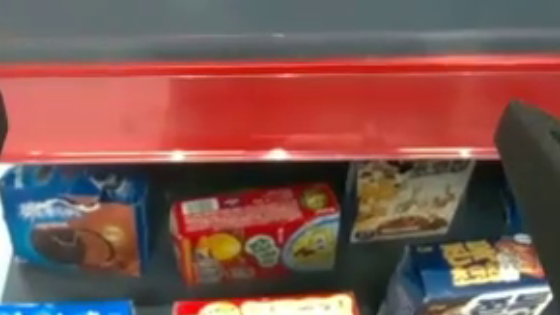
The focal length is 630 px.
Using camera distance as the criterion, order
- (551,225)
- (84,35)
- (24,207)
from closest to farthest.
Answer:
(551,225) < (84,35) < (24,207)

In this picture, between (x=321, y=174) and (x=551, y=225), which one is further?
(x=321, y=174)

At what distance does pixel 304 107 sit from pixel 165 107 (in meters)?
0.055

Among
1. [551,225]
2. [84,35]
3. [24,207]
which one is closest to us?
[551,225]

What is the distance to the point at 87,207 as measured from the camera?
1.964 ft

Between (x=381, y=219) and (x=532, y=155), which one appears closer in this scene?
(x=532, y=155)

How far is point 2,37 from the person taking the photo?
241 millimetres

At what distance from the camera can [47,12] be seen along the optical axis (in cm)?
25.3

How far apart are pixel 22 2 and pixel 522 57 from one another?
0.668ft

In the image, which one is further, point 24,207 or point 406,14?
point 24,207

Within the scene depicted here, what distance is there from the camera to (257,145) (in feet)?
0.854

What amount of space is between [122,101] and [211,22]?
1.90 inches

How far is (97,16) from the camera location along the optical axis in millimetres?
254

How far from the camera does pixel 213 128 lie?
0.836 ft

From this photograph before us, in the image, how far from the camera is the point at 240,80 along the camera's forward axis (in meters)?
0.247

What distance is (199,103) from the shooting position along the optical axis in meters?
0.249

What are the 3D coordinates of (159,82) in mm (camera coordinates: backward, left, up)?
(-243, 47, 29)

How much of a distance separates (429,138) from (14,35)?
0.172 m

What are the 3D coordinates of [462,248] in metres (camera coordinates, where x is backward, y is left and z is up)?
(-0.510, -0.138, -0.070)

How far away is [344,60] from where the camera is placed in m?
0.254

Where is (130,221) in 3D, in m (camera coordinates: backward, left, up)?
(-0.604, 0.146, -0.062)

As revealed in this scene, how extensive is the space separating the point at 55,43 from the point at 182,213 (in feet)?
1.192

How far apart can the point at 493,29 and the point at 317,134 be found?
0.260ft
